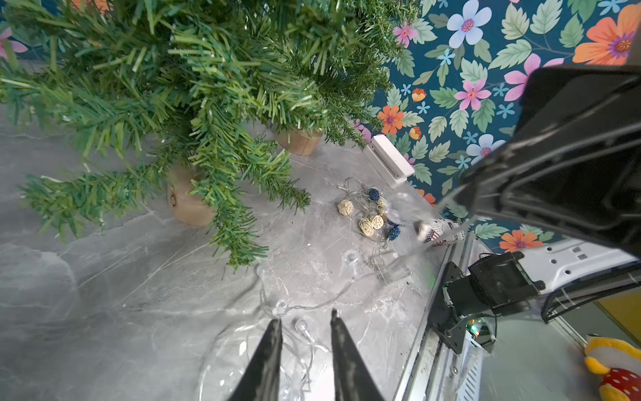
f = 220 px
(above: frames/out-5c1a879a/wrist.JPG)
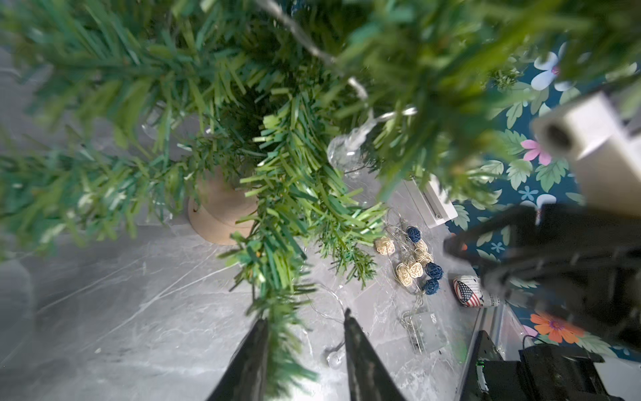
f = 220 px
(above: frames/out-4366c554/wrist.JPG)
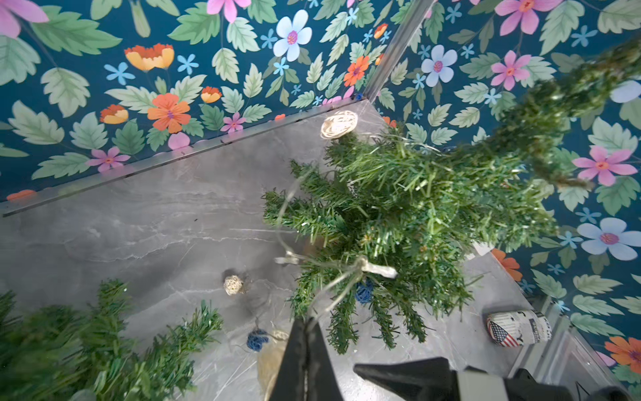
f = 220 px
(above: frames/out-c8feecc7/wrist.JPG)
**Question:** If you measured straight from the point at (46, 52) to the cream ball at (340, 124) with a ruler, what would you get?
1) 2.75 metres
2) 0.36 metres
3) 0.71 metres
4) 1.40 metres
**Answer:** 2

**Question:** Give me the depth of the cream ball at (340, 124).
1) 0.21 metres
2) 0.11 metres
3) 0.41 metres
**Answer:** 1

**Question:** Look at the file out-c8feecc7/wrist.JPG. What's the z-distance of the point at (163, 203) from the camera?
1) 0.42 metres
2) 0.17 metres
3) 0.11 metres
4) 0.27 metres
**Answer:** 1

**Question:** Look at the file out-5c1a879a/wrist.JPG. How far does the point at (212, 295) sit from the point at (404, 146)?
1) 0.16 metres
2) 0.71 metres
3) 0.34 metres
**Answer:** 2

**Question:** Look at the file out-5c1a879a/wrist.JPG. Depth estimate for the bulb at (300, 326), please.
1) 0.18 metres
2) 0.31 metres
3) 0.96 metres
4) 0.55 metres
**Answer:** 2

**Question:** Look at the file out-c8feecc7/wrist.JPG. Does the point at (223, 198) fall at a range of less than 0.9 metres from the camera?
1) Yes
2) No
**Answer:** 1

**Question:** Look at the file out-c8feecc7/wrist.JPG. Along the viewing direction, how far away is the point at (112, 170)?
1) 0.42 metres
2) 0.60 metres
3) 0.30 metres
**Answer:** 1

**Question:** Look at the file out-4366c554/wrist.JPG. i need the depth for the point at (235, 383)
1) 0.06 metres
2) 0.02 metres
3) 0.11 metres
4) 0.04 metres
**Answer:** 1

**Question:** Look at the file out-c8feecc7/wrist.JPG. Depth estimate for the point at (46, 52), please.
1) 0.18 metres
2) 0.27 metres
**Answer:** 2

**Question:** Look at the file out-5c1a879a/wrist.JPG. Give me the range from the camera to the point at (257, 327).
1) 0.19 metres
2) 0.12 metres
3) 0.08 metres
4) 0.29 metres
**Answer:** 4

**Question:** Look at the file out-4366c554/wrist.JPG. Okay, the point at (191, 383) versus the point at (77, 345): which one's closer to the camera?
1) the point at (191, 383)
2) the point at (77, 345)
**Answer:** 2

